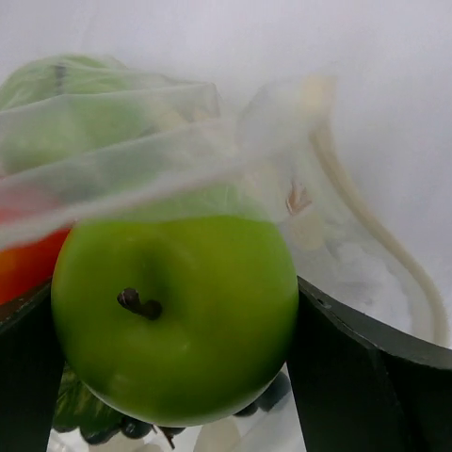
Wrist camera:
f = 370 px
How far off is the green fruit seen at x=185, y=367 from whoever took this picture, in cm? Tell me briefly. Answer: The distance from the camera to the green fruit seen at x=185, y=367 is 9.2 centimetres.
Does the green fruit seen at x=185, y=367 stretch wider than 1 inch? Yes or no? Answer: yes
